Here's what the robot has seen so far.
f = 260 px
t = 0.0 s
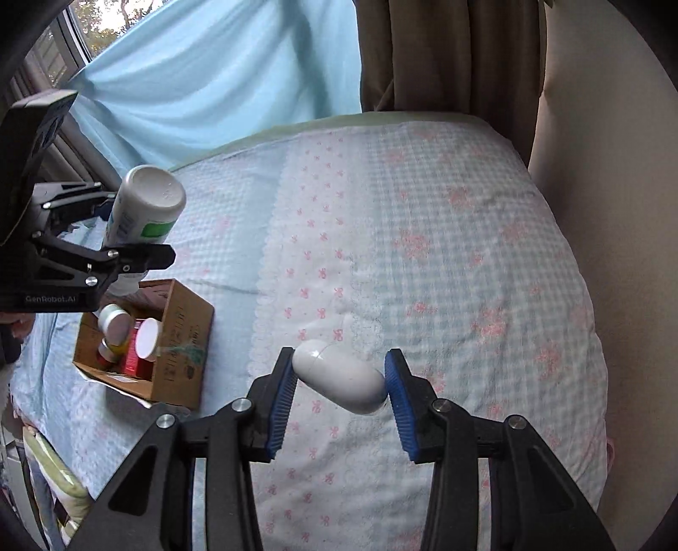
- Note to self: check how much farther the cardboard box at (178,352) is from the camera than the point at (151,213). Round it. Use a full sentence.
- Behind the point at (151,213), at a greater camera distance, sits the cardboard box at (178,352), by 7 in.
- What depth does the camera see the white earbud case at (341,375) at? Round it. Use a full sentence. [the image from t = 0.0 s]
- From where the picture was taken, the white earbud case at (341,375) is about 4 in away.
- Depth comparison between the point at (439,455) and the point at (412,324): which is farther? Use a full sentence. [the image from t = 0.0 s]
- Of the point at (439,455) and the point at (412,324), the one farther from the camera is the point at (412,324).
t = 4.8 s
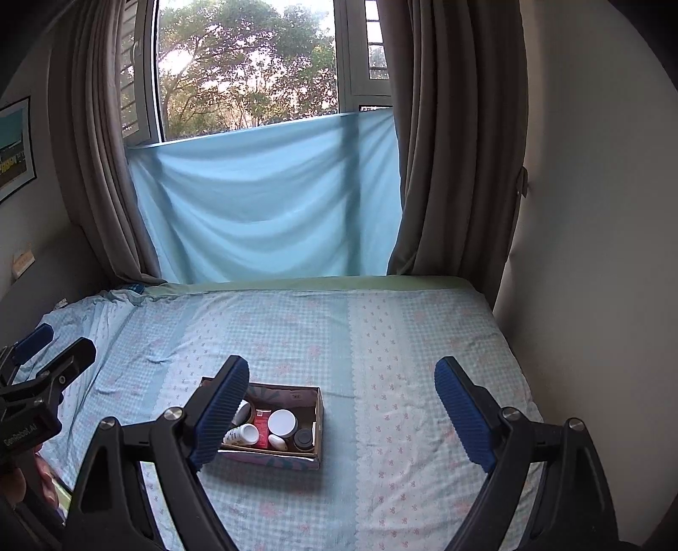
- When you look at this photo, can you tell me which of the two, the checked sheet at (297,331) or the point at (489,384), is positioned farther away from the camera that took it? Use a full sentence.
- Of the checked sheet at (297,331) and the point at (489,384), the one sitting further away is the checked sheet at (297,331).
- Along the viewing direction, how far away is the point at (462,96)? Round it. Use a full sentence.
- The point at (462,96) appears at a camera distance of 23 in.
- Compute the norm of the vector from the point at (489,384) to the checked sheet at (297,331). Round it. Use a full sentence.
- The Euclidean distance from the point at (489,384) to the checked sheet at (297,331) measures 24 in.
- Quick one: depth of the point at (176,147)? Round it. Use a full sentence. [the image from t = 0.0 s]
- From the look of it, the point at (176,147) is 32 in from the camera.
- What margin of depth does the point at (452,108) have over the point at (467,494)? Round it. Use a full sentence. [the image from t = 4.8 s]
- From the viewpoint, the point at (452,108) is farther than the point at (467,494) by approximately 8 in.
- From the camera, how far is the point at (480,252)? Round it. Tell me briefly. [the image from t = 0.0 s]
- The depth at the point at (480,252) is 13 in.
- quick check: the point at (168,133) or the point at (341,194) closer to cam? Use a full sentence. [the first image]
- Between the point at (341,194) and the point at (168,133), the nearer to the camera turns out to be the point at (341,194).
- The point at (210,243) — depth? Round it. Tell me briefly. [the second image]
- The depth at the point at (210,243) is 46 in.
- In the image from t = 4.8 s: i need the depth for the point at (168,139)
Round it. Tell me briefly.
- The depth at the point at (168,139) is 34 in.
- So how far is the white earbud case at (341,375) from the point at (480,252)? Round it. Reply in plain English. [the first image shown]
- Straight-line distance, the white earbud case at (341,375) to the point at (480,252): 12 in.
